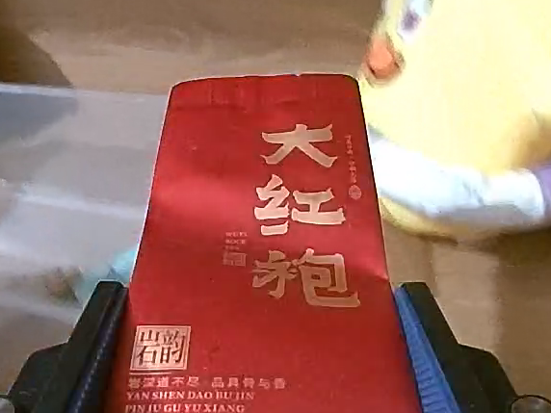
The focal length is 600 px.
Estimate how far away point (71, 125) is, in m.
0.340
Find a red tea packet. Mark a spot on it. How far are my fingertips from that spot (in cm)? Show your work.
Where the fingertips would meet: pixel (263, 314), depth ≈ 12.9 cm
Red tea packet: pixel (269, 329), depth ≈ 10.0 cm
Forward = object depth − fingertip depth = 10.0 − 12.9 = -2.9 cm
Right of the fingertips ≈ 0.1 cm
Down from the fingertips ≈ -0.5 cm
Total distance = √(forward² + right² + down²) = √((-2.9)² + 0.1² + (-0.5)²) = 2.9 cm
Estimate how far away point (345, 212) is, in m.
0.128
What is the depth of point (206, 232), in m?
0.123
